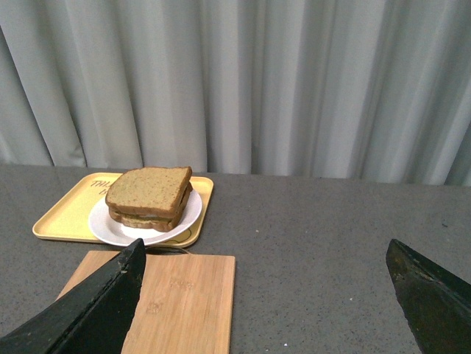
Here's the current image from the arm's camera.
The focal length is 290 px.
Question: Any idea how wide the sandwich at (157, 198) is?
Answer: 0.143 m

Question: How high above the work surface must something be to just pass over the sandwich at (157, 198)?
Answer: 0.091 m

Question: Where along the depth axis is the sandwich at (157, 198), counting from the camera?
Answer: 0.496 m

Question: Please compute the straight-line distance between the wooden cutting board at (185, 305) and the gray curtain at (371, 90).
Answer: 0.554 m

